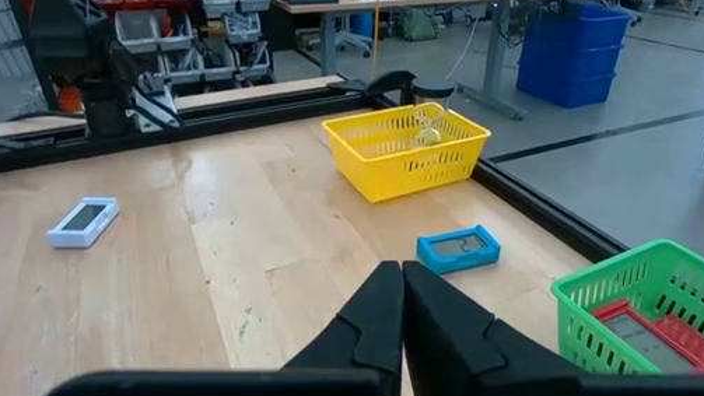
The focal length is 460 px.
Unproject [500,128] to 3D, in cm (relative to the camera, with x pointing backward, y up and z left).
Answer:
(-255.3, 39.5, -83.9)

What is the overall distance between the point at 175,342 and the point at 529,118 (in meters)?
2.69

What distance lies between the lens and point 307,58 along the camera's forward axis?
11.356 ft

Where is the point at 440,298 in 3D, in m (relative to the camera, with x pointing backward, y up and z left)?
(-0.083, -0.018, -0.016)

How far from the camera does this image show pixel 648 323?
280 millimetres

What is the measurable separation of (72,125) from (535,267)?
0.60 meters

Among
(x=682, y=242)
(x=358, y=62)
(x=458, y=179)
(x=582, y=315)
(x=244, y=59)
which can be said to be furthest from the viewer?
(x=358, y=62)

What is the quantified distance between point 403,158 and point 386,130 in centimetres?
9.9

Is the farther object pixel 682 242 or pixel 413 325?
pixel 682 242

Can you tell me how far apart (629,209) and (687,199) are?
0.29 meters

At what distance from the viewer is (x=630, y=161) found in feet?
7.18

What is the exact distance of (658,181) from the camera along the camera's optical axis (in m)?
2.02

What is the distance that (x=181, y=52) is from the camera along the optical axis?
1981 millimetres

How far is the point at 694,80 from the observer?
323.2 centimetres

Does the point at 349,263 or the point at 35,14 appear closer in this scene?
the point at 349,263

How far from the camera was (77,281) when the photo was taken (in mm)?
371

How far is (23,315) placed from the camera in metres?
0.34

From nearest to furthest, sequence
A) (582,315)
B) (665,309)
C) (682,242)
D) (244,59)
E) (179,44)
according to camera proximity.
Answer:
(582,315), (665,309), (682,242), (179,44), (244,59)

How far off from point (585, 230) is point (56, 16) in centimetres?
58.5

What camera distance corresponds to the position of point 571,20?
2.58 metres

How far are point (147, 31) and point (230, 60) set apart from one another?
1.152 feet

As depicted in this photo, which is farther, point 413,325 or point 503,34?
point 503,34

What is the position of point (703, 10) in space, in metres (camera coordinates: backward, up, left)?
(-5.008, 2.107, -3.948)
